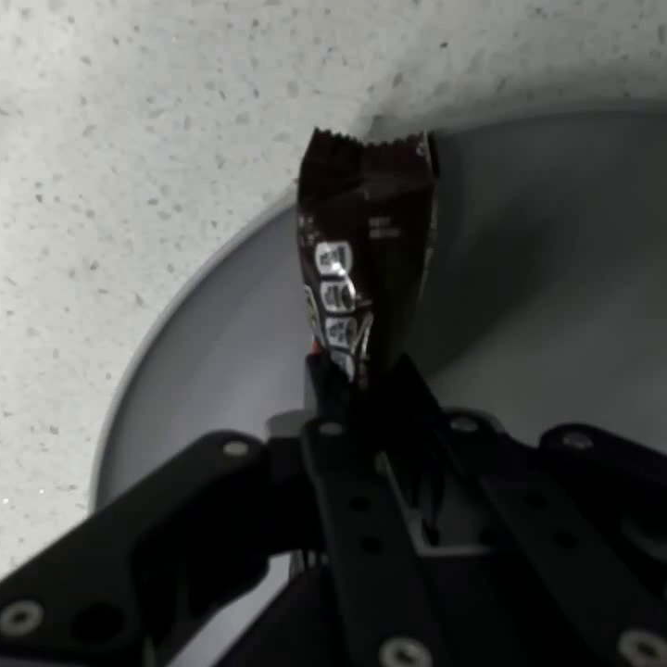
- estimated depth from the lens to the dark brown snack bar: 14 cm.
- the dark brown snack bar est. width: 3 cm.
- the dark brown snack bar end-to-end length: 5 cm.
